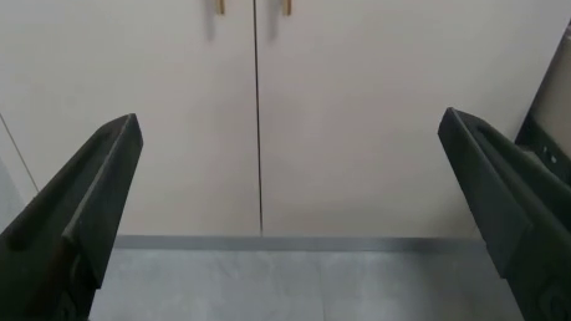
From where this photo was taken, how far away is point (44, 83)?
1. 20.9 cm 2. 56.9 cm 3. 34.5 cm
=> 2. 56.9 cm
Does the camera see point (332, 29) from a shorter distance than point (125, 302)?
1. Yes 2. No
=> 1. Yes
Point (125, 302) from point (208, 297), distance?
1. 30.0 cm 2. 16.8 cm
=> 2. 16.8 cm
For this image, determine the depth of point (363, 306).
1. 41.6 cm 2. 81.7 cm
=> 2. 81.7 cm
Is the gap between the camera and point (399, 186) smaller than 56 cm?
1. No 2. Yes
=> 1. No
Point (208, 297) further away than point (92, 32)?
1. Yes 2. No
=> 1. Yes
